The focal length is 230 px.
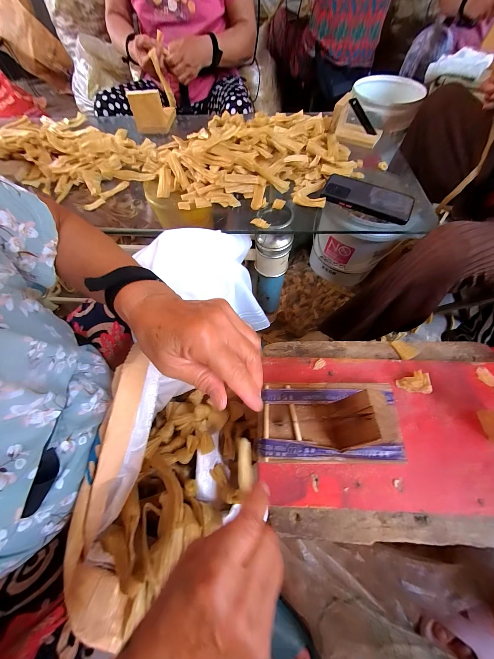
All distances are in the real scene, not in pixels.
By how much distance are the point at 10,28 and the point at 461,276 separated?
245.7 centimetres

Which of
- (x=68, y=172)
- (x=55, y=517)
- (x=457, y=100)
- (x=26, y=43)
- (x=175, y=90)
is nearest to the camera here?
(x=55, y=517)

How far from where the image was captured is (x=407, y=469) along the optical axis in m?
0.26

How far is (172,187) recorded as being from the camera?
0.47m

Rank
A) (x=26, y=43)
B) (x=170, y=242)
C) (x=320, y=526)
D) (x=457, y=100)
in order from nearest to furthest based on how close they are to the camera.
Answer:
(x=320, y=526) < (x=170, y=242) < (x=457, y=100) < (x=26, y=43)

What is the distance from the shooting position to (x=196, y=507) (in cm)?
30.5

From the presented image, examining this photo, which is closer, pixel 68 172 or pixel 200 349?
pixel 200 349

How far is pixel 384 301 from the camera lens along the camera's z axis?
0.47 metres

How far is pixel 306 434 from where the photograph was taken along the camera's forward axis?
260 mm

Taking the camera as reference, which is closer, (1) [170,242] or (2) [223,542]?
(2) [223,542]

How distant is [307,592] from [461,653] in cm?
24.2

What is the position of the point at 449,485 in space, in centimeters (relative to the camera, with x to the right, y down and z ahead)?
(22.1, 17.0, 24.9)

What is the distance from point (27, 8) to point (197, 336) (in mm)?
2342

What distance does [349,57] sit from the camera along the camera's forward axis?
1075 mm

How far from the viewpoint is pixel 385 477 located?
0.25 m

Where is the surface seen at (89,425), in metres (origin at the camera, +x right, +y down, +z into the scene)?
(-0.201, 0.122, 0.291)

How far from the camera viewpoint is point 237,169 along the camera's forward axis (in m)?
0.45

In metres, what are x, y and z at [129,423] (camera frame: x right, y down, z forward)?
(-0.146, 0.117, 0.283)

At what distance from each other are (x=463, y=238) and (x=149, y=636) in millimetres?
566

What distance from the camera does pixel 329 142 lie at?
510mm

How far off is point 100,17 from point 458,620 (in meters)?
2.33

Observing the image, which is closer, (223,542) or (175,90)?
(223,542)

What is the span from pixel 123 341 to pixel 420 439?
43.8 cm
